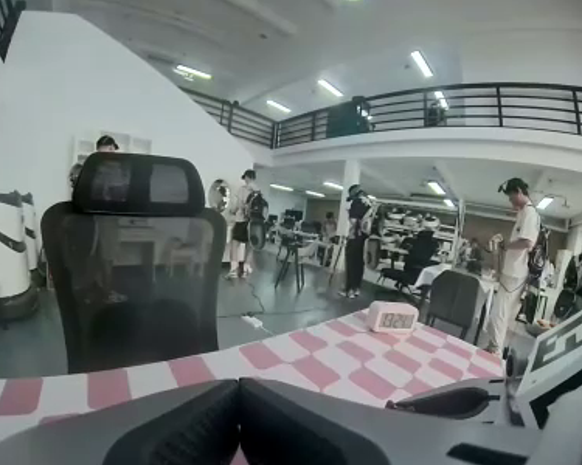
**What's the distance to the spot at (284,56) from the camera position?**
Approximately 6.73 m.

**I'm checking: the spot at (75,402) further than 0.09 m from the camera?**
Yes.

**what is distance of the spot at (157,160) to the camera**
Approximately 0.60 m.

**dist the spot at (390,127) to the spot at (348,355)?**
Approximately 5.80 m.

